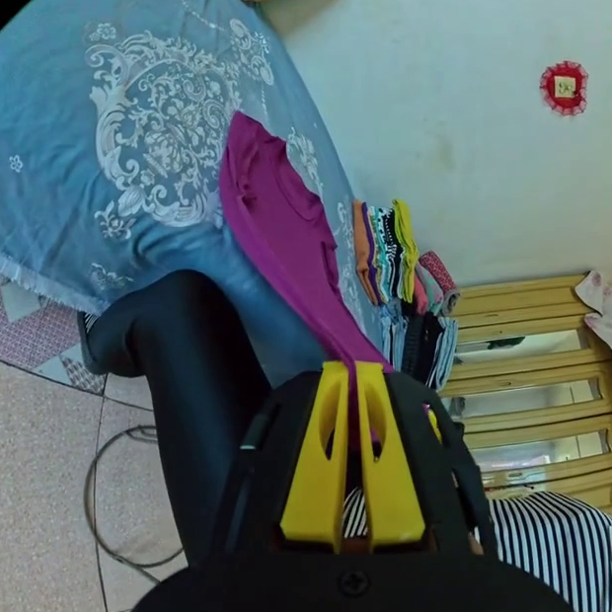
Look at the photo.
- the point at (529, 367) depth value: 1.74 meters.
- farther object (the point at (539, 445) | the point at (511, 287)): The point at (511, 287).
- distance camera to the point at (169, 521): 0.80 meters.
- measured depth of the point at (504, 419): 1.66 meters.
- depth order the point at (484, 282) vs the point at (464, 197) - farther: The point at (484, 282).
